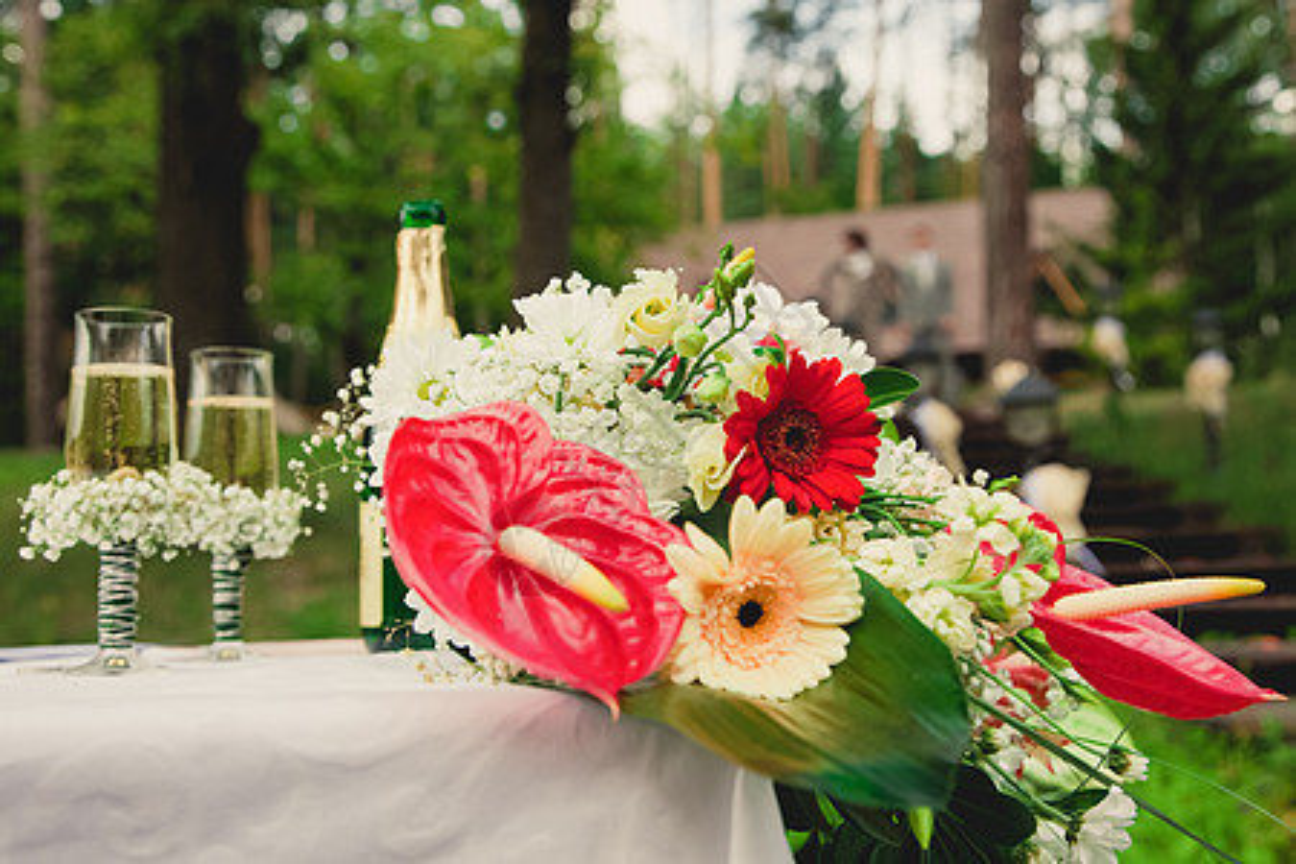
Of the champagne flute located at x=119, y=444 and the green leaf located at x=842, y=715, the more distant from the viewpoint is the champagne flute.
Measured from the camera, the champagne bottle located at x=407, y=324 sits behind the red anthurium flower located at x=531, y=545 by 0.392 metres.
Along the camera's viewing axis, the peach gerbera daisy located at x=761, y=606 is 0.979 metres out.
The spot at x=430, y=303 lies at roughly 1.359 metres from the camera.
The camera sees the spot at x=779, y=574 at a depth of 0.975 metres.
The range from the camera to the spot at x=125, y=545 is 1.186 metres.
The estimated distance from the peach gerbera daisy located at x=761, y=606 to the red anthurium flower located at x=531, y=545 is 0.114 metres.
